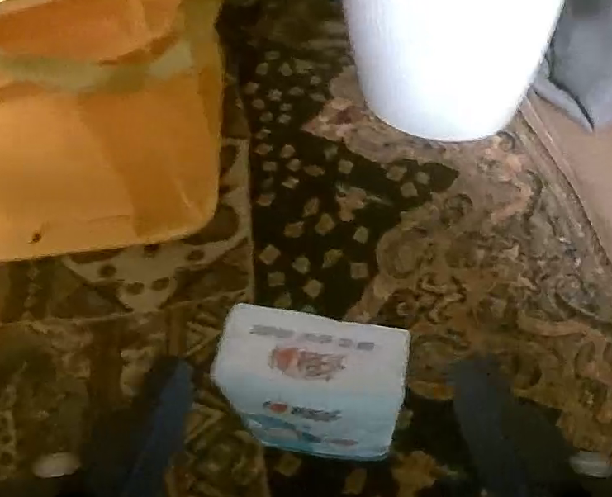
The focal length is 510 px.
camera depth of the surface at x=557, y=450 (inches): 2.8
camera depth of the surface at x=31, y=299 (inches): 9.5
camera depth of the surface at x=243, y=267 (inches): 9.7
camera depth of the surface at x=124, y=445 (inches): 3.1
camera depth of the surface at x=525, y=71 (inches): 10.3
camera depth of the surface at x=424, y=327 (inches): 8.6
